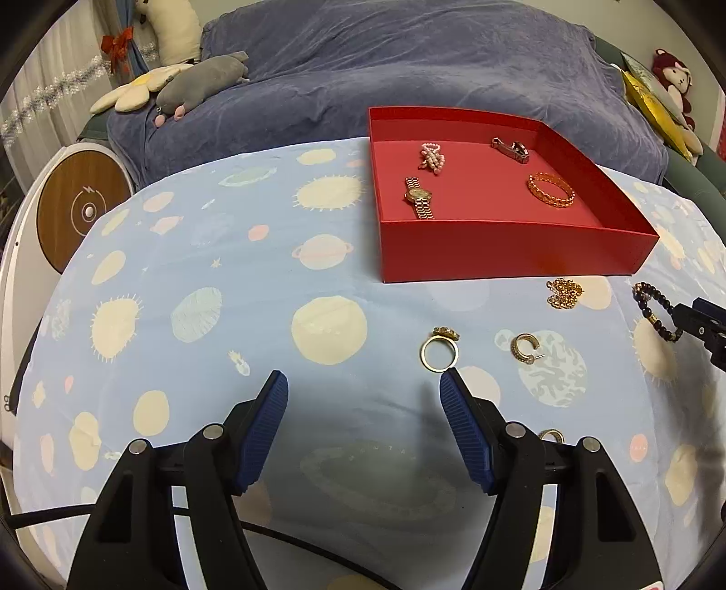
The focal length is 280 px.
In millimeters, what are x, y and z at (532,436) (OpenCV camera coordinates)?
(51, 40, 68)

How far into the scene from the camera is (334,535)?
9.7 cm

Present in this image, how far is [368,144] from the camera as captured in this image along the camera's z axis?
316 millimetres

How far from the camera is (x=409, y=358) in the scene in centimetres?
14.9

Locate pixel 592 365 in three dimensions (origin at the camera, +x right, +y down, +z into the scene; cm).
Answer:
(14.4, 3.8, 13.2)

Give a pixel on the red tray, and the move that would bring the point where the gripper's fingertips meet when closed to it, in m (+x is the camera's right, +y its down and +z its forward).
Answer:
(508, 241), offset (0.086, -0.073, 0.017)

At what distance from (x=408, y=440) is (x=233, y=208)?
258 millimetres

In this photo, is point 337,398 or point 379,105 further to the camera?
point 379,105

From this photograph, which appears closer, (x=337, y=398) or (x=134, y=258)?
(x=337, y=398)

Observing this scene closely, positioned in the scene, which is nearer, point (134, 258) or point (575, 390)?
point (575, 390)

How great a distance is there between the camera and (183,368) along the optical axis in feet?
0.499

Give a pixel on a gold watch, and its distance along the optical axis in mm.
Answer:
[419,199], 219 mm

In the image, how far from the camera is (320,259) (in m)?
0.197

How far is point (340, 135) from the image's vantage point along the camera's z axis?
0.697 m

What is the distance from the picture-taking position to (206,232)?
23.3cm

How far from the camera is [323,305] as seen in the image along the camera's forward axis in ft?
0.570

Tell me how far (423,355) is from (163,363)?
0.171 meters

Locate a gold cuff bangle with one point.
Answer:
[550,189]

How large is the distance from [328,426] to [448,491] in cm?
6.7

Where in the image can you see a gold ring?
(439, 352)

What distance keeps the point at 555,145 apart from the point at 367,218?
0.907 feet
